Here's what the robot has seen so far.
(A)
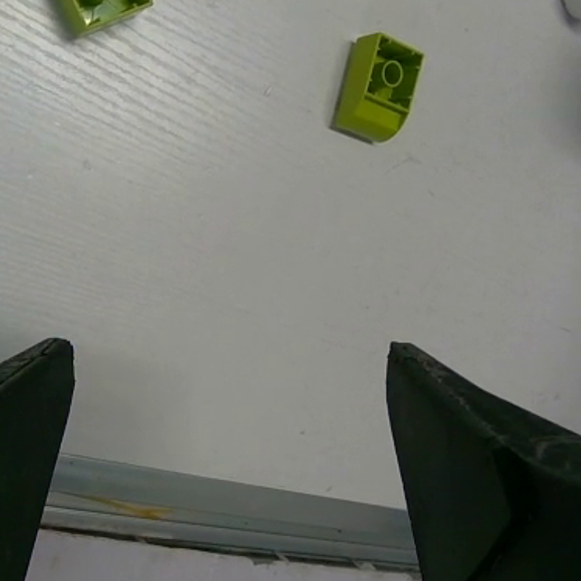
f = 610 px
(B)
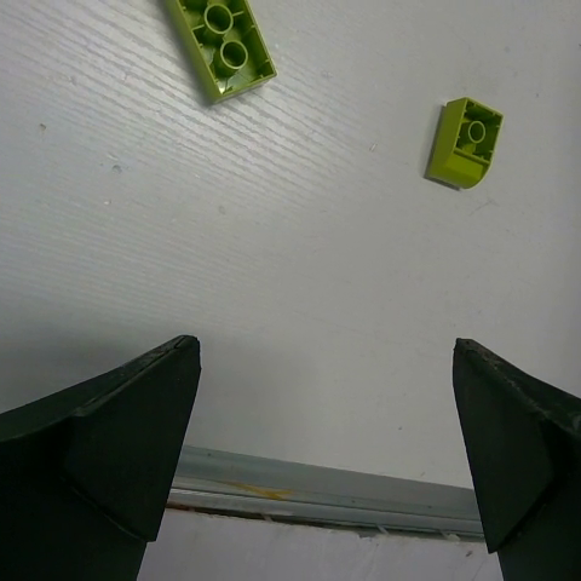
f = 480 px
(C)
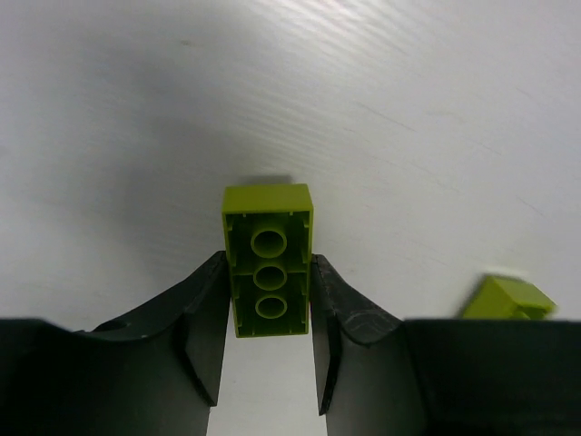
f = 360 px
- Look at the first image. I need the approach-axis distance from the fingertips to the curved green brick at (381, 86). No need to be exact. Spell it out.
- Twenty centimetres.
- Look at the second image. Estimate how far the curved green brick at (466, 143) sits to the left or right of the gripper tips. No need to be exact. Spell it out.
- Right: eight centimetres.
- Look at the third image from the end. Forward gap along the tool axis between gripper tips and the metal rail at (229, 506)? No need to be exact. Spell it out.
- Four centimetres.
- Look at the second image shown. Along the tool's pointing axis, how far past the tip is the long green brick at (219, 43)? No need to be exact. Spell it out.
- Sixteen centimetres.
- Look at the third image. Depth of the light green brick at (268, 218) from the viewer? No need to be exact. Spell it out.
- Thirteen centimetres.
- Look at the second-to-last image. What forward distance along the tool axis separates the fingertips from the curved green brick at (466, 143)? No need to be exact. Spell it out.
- Eighteen centimetres.
